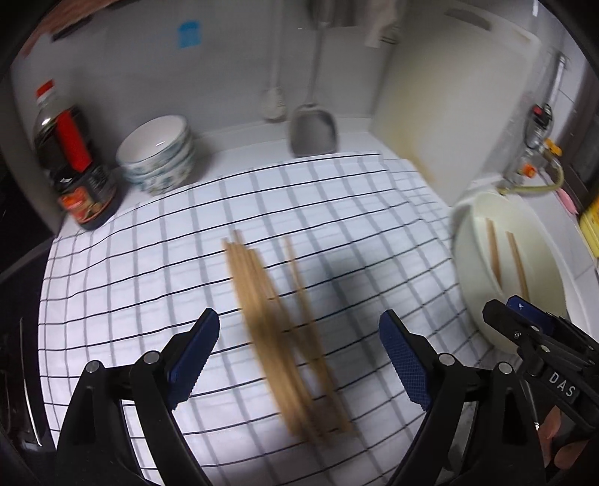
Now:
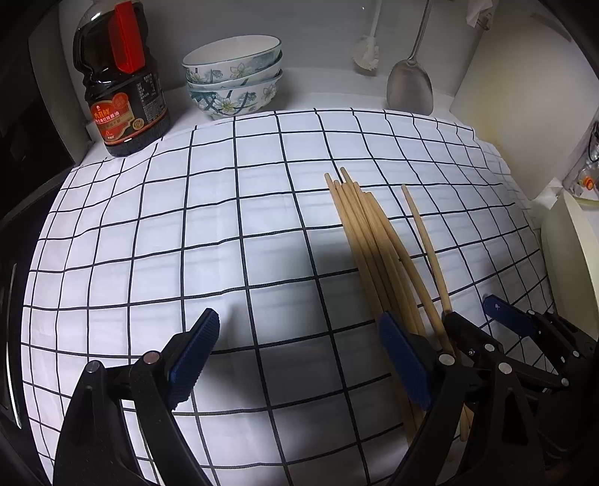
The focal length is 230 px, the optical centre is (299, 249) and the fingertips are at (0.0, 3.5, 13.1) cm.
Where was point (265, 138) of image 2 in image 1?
[184, 213]
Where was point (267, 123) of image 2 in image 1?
[185, 199]
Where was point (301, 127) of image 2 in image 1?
[209, 198]
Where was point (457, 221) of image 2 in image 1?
[338, 255]
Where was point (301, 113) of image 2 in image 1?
[210, 183]
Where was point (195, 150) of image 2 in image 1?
[138, 228]
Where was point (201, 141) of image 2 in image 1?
[141, 220]
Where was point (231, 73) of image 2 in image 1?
[150, 167]
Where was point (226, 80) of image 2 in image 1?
[148, 172]
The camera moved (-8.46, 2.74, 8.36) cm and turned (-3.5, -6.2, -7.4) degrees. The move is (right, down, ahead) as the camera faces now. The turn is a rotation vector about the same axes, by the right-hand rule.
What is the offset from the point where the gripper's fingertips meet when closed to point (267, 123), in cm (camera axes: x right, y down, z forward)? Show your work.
Same point in image 1: (185, 199)
Lens distortion: too large to triangulate
Depth by eye ≈ 22.0 cm
Right of the camera ≈ -3.4 cm
Down from the camera ≈ -13.6 cm
Offset = (right, down, depth) - fingertips = (-3.4, -13.6, 22.0) - (0.0, 3.5, 13.1) = (-3.4, -17.1, 8.9) cm
Between the fingers? no
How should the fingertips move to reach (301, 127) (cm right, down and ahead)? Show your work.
Same point in image 1: (209, 198)
Lens distortion: too large to triangulate
Depth by eye ≈ 22.4 cm
Right of the camera ≈ 0.2 cm
Down from the camera ≈ -13.3 cm
Offset = (right, down, depth) - fingertips = (0.2, -13.3, 22.4) - (0.0, 3.5, 13.1) = (0.2, -16.8, 9.3) cm
Between the fingers? no
